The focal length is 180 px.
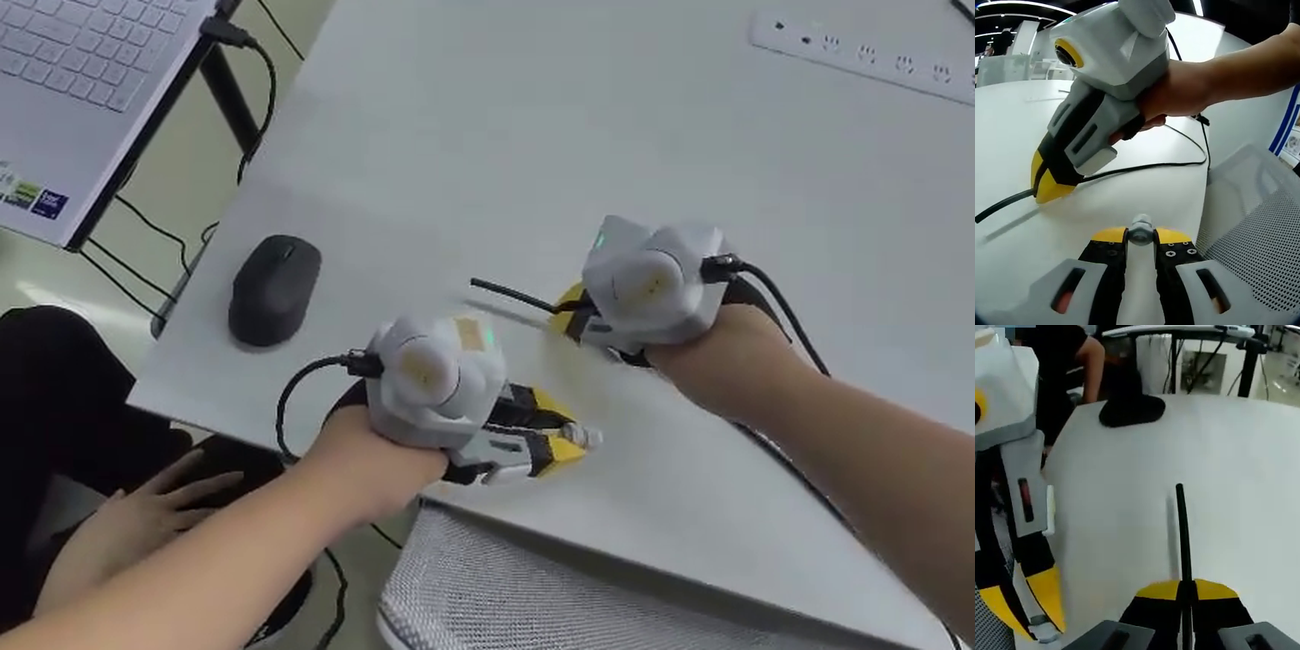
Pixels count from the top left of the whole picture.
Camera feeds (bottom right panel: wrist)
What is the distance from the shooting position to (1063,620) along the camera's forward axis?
9.2 centimetres

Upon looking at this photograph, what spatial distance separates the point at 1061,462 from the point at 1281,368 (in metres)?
4.916

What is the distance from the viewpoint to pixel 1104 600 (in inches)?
4.83

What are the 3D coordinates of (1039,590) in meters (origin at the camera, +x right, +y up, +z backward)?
(-0.066, -0.061, -0.089)

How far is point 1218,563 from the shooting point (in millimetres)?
126

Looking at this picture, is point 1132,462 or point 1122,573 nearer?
point 1122,573

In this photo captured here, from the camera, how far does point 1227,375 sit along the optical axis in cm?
129.8

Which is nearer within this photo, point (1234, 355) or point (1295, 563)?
point (1295, 563)

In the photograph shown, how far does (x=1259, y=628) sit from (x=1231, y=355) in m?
1.754

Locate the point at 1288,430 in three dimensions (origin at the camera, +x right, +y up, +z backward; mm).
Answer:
(252, 105, -221)

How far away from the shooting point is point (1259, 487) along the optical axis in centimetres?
16.3

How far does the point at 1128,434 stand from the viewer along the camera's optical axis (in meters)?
0.246

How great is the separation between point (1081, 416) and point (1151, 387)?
1.263 metres

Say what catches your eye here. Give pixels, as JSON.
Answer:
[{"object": "black cable", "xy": [1182, 526]}]

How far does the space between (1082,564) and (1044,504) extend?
0.069 meters

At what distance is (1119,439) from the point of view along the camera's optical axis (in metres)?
0.241

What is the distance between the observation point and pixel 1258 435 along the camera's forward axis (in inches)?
8.53

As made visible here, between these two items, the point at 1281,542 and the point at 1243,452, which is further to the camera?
the point at 1243,452
